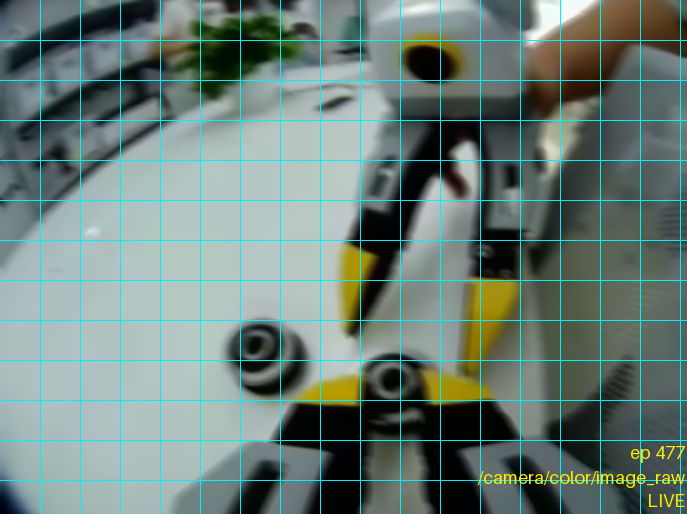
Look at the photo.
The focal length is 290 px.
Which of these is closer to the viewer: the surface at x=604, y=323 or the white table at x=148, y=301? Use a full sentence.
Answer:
Depth-wise, of the surface at x=604, y=323 and the white table at x=148, y=301, the nearer is the surface at x=604, y=323.
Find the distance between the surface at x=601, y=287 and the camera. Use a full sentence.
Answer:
The surface at x=601, y=287 appears at a camera distance of 0.135 m.
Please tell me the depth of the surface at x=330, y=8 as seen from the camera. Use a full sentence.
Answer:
The z-distance from the camera to the surface at x=330, y=8 is 3.361 m.
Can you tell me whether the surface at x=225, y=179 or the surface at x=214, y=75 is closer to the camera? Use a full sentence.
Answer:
For the surface at x=225, y=179 versus the surface at x=214, y=75, closer to the camera is the surface at x=225, y=179.
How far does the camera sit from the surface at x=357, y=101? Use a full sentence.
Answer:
In this image, the depth of the surface at x=357, y=101 is roughly 0.586 m.
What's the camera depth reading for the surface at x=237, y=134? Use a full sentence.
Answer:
The photo places the surface at x=237, y=134 at a depth of 0.538 m.
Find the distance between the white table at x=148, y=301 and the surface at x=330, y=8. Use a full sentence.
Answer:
In the real scene, the white table at x=148, y=301 and the surface at x=330, y=8 are separated by 5.035 m, point to point.
